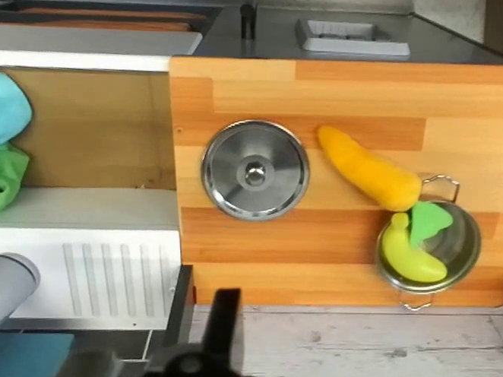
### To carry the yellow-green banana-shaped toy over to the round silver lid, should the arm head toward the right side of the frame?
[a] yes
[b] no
[b] no

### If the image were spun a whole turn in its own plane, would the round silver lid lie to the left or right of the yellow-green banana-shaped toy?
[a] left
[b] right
[a] left

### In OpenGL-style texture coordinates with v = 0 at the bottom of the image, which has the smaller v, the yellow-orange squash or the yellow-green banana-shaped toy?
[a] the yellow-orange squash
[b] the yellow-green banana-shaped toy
[b] the yellow-green banana-shaped toy

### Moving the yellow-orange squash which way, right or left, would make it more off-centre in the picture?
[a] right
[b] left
[a] right

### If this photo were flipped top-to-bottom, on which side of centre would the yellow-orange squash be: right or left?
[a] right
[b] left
[a] right

